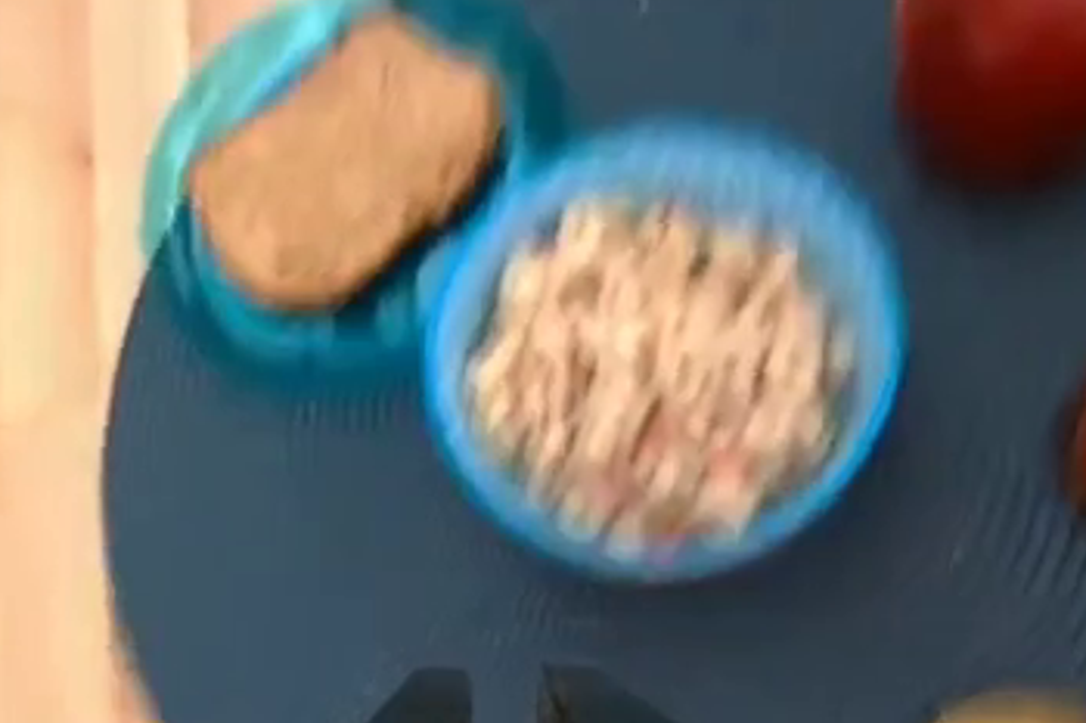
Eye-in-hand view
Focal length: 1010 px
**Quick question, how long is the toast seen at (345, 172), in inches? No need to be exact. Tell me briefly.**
The object referred to as the toast seen at (345, 172) is roughly 5 inches long.

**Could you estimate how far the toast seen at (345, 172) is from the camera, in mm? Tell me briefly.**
Seen from the camera, the toast seen at (345, 172) lies at a depth of 357 millimetres.

